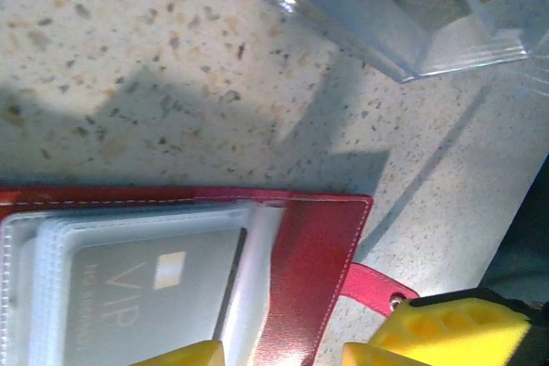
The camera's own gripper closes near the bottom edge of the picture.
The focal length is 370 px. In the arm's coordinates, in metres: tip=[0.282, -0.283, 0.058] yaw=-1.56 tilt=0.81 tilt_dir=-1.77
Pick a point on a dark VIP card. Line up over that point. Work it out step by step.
Dark VIP card: at (148, 297)
Where the gripper would land: (203, 292)
Gap right in the picture ≈ -0.017 m
Gap up in the picture ≈ 0.010 m
Picture right, in the arm's axes = (cos(yaw), sin(yaw)) = (cos(-1.56), sin(-1.56)) = (0.011, -1.000)
Picture up, in the arm's axes = (-sin(yaw), cos(yaw)) = (1.000, 0.011)
Move = gap right × picture right + gap up × picture up = -0.017 × (0.011, -1.000) + 0.010 × (1.000, 0.011) = (0.010, 0.017) m
New position = tip + move = (0.282, -0.283) + (0.010, 0.017) = (0.292, -0.266) m
Distance to move = √(0.010² + 0.017²) = 0.01972 m
Lined up to begin with (within 0.02 m)? 0.01972 < 0.02, so yes
